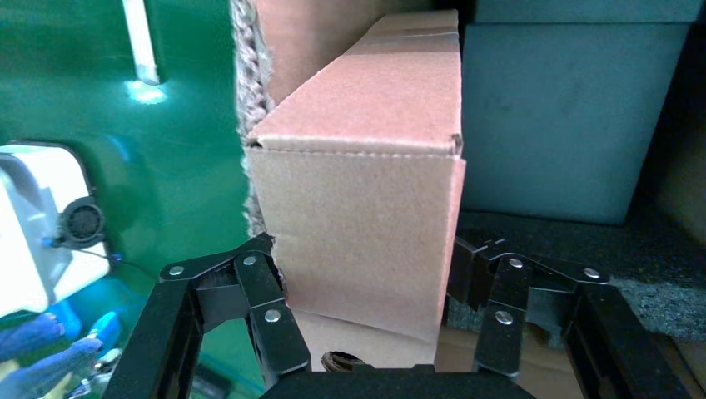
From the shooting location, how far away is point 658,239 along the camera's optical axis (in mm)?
320

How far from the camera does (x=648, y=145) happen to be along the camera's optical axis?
12.67 inches

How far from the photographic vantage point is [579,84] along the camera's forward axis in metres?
0.318

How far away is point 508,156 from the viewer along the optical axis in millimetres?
364

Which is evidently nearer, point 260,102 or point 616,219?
point 260,102

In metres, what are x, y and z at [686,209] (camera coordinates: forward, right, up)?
(0.316, 0.293, -0.005)

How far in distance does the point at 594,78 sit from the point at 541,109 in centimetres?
4.6

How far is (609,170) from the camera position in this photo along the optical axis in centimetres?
34.0

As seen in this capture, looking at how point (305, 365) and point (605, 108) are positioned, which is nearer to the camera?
point (305, 365)

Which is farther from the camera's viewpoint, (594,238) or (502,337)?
(594,238)

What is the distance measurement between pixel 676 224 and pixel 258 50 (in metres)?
0.388

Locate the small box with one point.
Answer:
(367,209)

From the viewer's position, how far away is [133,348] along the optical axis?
86 millimetres

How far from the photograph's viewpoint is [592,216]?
362 millimetres

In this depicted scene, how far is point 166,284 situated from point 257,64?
0.086m

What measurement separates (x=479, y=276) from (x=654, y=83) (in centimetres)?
29.9

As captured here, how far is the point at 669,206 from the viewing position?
0.335 meters

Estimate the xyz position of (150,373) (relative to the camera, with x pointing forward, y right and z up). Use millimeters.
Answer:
(80, -45, -38)
